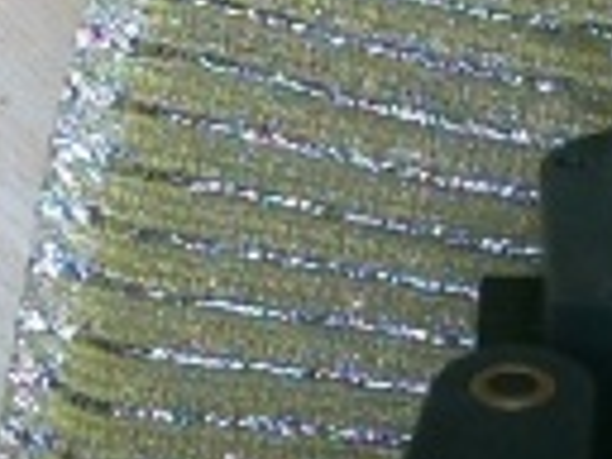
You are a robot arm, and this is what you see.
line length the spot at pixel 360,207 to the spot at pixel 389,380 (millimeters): 19
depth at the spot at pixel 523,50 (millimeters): 116
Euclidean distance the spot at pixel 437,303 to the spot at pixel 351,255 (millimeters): 11
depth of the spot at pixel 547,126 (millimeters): 116
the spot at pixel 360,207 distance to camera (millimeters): 118
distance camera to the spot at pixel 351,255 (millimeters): 117
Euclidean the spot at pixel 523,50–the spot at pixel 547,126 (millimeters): 9
